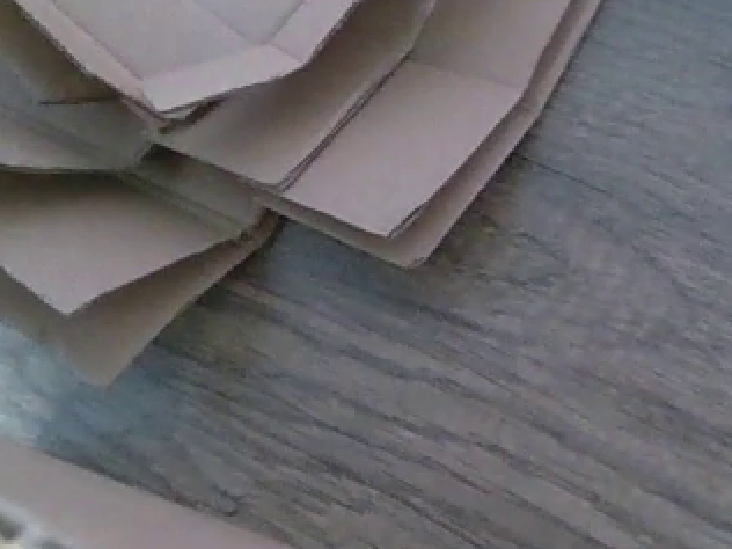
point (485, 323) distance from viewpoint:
23.8 centimeters.
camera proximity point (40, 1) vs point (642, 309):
Point (642, 309).
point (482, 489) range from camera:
22.3 centimeters.
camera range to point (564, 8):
24.9 centimeters.
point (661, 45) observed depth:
24.4 centimeters.
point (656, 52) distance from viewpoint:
24.4 centimeters.
